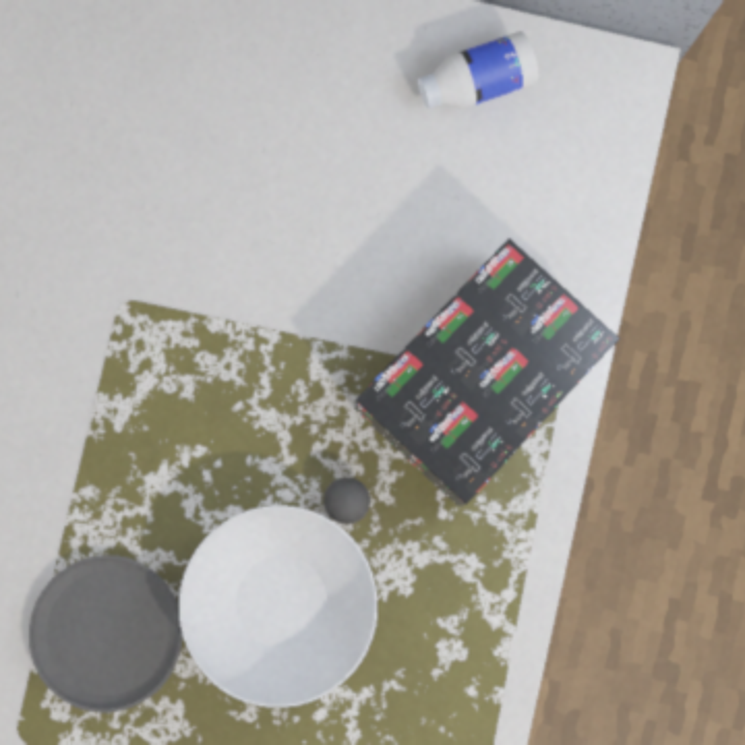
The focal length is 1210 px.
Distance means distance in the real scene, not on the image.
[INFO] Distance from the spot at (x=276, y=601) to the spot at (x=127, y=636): 14.0 centimeters
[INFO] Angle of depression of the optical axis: 83 deg
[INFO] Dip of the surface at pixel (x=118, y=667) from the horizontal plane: 0 deg
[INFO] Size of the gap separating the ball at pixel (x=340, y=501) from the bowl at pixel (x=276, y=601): 1.3 centimeters
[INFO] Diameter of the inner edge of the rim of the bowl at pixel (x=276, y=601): 16.9 centimeters
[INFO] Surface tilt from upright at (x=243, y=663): 47 deg
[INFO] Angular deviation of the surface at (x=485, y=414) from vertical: 90 deg
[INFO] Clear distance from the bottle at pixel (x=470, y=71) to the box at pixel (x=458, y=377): 14.4 centimeters
